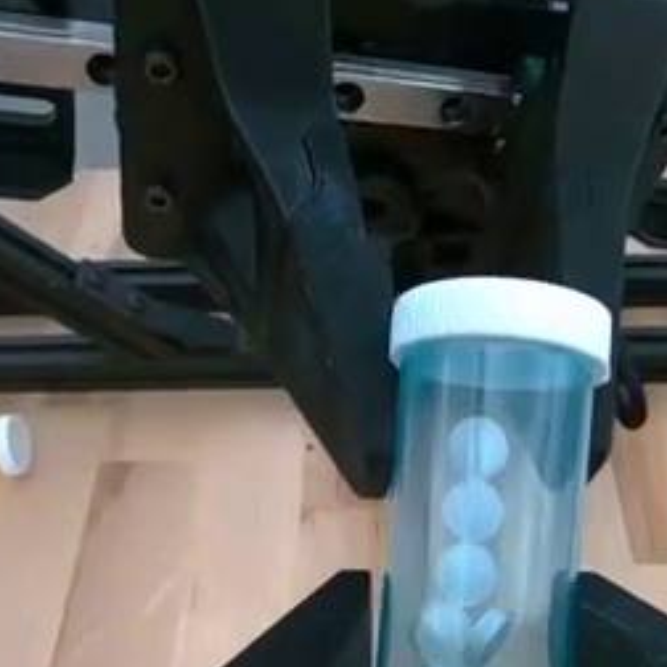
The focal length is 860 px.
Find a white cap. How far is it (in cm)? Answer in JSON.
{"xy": [514, 308], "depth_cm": 9.8}
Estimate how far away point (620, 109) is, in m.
0.135
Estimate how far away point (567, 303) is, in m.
0.100
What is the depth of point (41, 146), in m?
0.160
